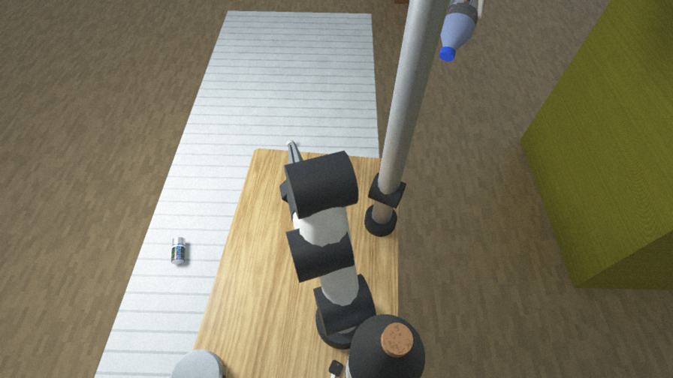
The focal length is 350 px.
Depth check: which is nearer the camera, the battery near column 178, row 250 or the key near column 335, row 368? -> The key is closer.
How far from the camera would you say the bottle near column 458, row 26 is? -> It's about 0.678 m away.
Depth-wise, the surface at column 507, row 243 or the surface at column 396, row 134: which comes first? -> The surface at column 396, row 134 is closer to the camera.
